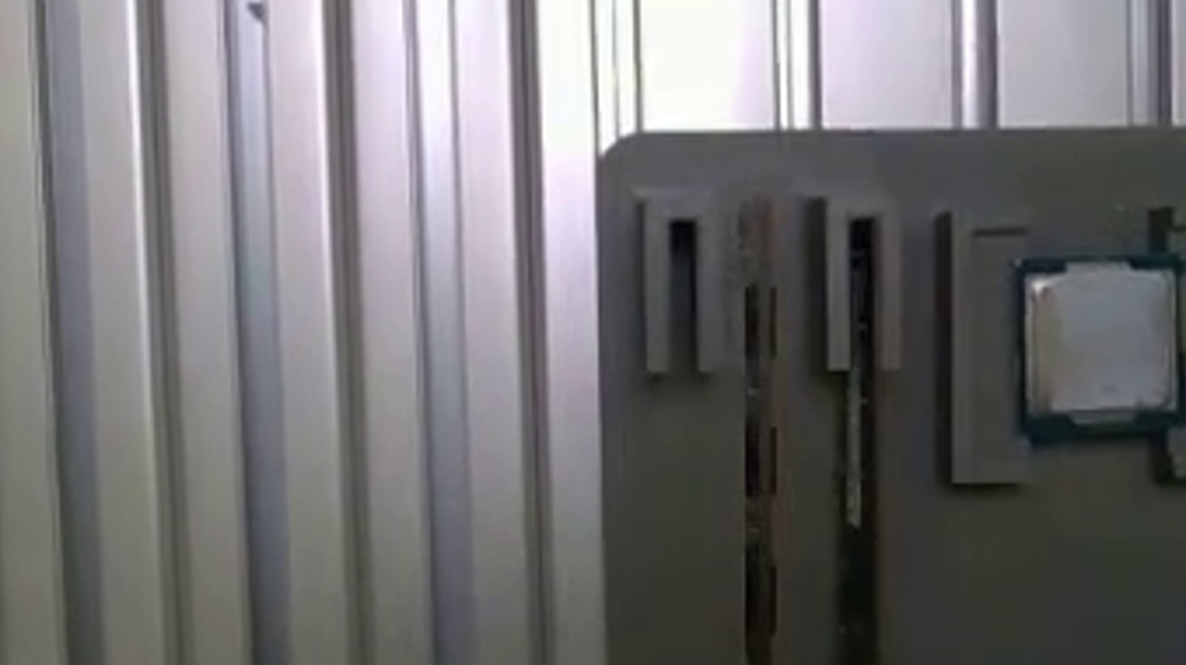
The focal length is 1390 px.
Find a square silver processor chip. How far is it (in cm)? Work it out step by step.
Location: (1100, 365)
Opposite edges: (1098, 260), (1103, 428)
Size in the image = sqrt((1103 - 1098)**2 + (428 - 260)**2) = 168 px
Physical size ~ 3.5 cm
Distance from the camera = focal length * physical size / size in the image = 1390 * 3.5 / 168 = 29.0 cm
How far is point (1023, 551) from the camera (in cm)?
29.7
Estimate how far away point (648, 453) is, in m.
0.29
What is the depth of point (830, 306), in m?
0.27
